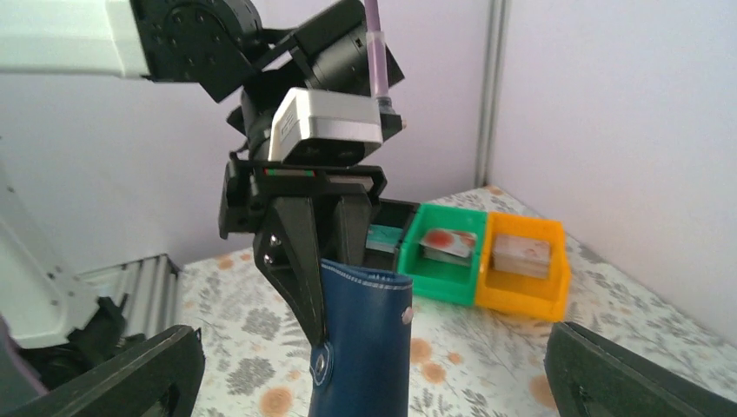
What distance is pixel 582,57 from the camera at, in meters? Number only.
0.60
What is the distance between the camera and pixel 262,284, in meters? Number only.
0.65
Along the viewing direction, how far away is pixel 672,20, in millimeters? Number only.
468
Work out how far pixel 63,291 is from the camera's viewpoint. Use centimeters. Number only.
35
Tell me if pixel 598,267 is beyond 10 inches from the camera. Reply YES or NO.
YES.
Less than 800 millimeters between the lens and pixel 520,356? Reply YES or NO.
YES.
